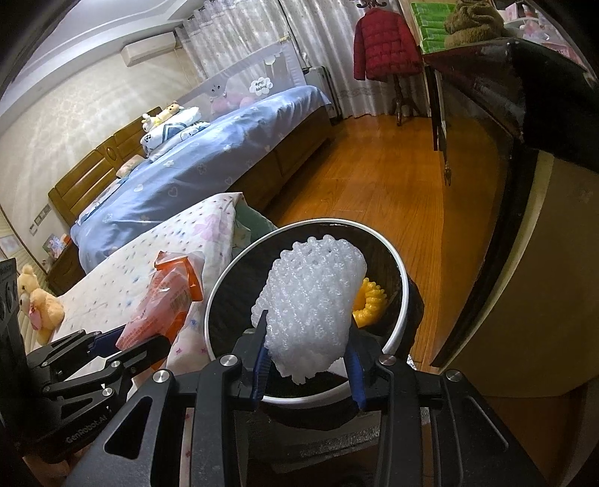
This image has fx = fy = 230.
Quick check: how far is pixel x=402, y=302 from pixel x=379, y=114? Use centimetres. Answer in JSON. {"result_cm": 246.2}
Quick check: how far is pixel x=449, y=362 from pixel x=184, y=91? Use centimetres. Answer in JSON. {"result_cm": 373.9}
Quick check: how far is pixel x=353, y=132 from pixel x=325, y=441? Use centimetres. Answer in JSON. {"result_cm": 204.4}
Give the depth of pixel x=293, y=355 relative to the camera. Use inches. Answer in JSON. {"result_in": 3.3}
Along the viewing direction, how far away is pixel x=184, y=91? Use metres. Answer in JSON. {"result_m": 2.292}
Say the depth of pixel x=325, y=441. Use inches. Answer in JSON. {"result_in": 11.4}
